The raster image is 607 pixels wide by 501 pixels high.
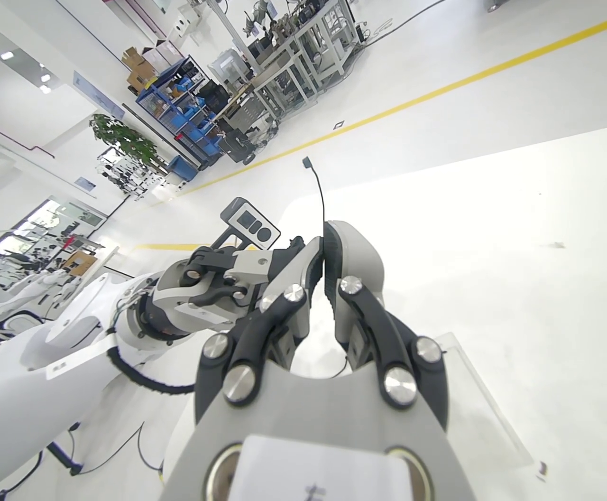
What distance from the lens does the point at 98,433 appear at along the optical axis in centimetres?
156.7

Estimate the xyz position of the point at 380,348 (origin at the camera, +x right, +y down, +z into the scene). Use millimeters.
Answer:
(18, 35, 65)

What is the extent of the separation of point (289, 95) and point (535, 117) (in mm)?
3714

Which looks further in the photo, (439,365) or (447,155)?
(447,155)

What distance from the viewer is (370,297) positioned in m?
0.083

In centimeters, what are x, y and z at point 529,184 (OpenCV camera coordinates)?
(29.5, -7.0, 30.0)

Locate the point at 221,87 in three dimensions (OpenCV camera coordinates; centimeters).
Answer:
(-181.4, -266.3, 381.8)

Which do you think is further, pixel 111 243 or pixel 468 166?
pixel 111 243

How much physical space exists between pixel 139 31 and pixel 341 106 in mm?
5239

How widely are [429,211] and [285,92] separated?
4.471 metres

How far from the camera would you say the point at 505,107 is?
4.577 ft

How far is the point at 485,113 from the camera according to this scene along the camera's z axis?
1456mm

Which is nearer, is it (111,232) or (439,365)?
(439,365)

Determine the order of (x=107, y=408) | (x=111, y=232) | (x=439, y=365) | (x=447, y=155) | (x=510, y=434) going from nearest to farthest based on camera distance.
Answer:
(x=439, y=365)
(x=510, y=434)
(x=447, y=155)
(x=107, y=408)
(x=111, y=232)

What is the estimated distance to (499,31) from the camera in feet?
6.492

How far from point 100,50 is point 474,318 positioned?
233.50 inches

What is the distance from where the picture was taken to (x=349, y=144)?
213.0cm

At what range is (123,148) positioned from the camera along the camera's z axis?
434.3cm

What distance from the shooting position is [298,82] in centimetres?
349.0

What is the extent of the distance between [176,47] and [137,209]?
347.8 cm

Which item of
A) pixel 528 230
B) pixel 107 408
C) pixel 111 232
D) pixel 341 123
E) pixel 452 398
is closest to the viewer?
pixel 452 398

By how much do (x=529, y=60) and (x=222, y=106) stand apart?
4295mm

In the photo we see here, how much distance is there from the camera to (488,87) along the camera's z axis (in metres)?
1.611
